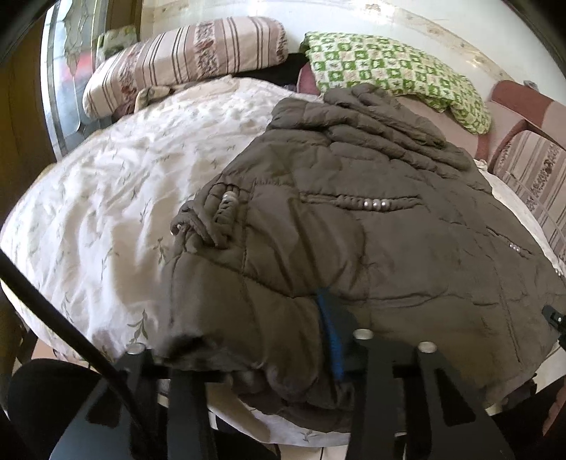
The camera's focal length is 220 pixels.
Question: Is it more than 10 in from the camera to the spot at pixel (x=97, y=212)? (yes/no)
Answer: No.

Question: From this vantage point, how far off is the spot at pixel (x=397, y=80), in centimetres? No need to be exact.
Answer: 46 cm.

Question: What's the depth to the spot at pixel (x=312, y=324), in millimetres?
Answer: 93 mm.

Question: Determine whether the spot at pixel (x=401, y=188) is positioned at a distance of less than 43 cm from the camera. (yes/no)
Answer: Yes.

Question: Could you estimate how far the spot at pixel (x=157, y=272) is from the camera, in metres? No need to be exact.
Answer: 0.13 m.

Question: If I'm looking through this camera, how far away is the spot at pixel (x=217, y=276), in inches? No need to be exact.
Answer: 4 in.

